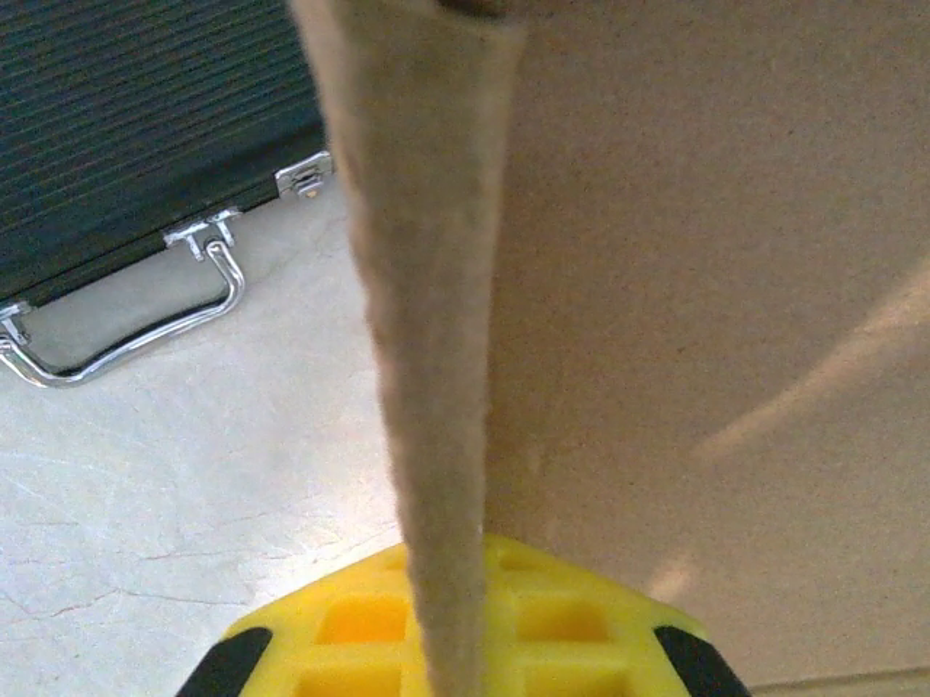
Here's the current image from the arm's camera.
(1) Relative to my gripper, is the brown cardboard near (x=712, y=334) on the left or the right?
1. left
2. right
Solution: 2
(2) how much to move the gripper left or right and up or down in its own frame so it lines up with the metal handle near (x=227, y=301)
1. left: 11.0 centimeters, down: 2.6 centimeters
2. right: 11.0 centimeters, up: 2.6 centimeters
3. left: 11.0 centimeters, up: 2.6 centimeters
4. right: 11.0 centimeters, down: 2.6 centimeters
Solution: 1
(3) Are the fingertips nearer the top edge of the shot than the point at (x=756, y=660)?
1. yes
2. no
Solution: 1
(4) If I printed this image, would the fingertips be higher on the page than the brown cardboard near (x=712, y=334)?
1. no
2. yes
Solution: 1
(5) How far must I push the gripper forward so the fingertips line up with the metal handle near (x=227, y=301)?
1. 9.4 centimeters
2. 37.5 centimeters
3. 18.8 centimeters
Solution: 3
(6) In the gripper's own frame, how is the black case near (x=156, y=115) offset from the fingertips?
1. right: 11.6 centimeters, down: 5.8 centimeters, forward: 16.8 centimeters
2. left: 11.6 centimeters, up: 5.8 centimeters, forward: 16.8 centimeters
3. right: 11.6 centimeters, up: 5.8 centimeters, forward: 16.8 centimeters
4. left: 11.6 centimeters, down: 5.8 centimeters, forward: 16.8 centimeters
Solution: 2
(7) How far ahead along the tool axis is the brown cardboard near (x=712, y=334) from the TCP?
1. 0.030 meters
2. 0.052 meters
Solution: 2
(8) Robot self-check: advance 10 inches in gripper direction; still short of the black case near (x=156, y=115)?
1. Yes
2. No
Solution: 2
